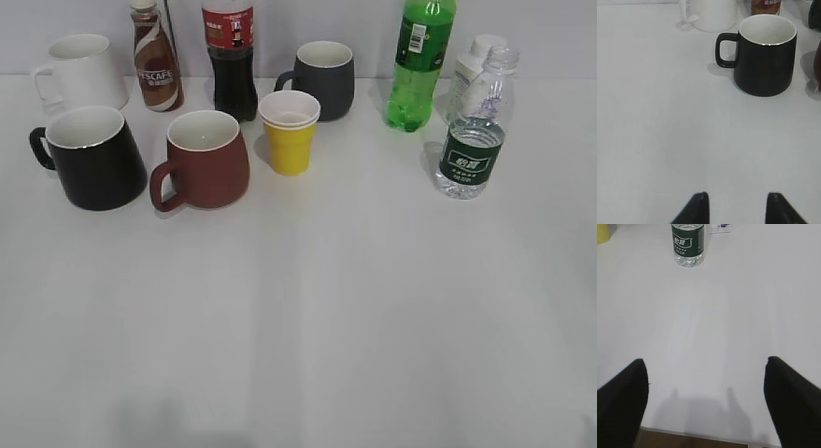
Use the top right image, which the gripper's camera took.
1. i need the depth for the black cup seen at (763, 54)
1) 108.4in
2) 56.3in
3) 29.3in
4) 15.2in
4) 15.2in
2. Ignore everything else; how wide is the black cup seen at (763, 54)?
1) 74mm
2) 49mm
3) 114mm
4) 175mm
3) 114mm
